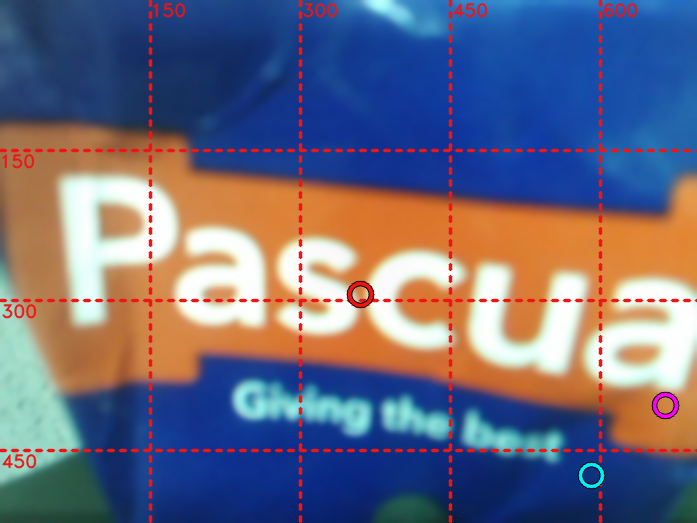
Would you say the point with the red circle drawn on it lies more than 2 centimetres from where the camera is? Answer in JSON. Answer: {"result": true}
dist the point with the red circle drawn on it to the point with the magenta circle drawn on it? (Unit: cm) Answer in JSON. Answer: {"result_cm": 2.2}
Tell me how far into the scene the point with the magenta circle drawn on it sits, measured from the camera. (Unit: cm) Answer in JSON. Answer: {"result_cm": 3.7}
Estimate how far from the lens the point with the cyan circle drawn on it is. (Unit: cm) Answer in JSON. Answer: {"result_cm": 3.8}
